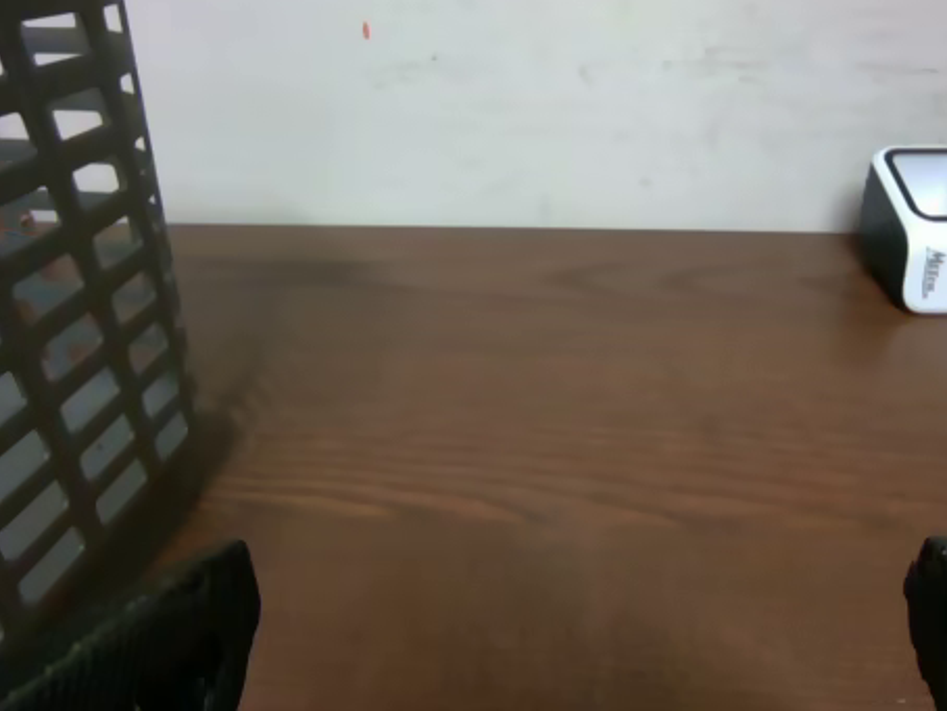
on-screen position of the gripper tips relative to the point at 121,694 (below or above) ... above
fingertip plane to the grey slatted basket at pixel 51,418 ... 4.6 inches
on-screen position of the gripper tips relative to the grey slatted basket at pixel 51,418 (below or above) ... below
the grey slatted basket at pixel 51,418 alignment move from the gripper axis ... 6.9 inches left and 2.0 inches down
